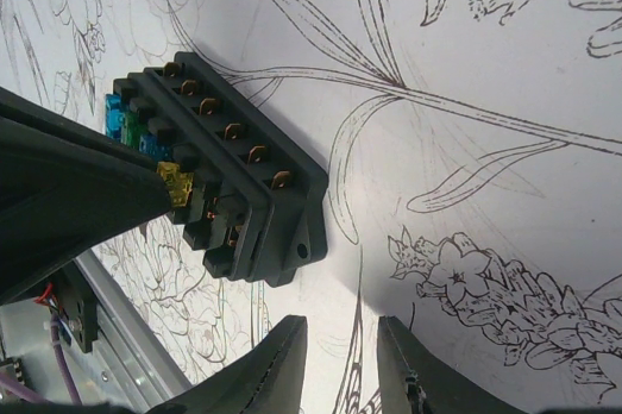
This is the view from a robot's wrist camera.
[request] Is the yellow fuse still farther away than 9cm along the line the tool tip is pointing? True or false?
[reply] false
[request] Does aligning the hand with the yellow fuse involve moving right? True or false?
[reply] false
